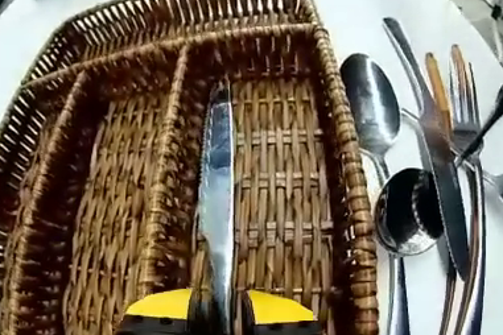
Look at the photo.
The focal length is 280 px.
true width of the silver knife at (217, 149) (centimetres):
2
the silver knife at (217, 149) z-depth (centimetres):
16
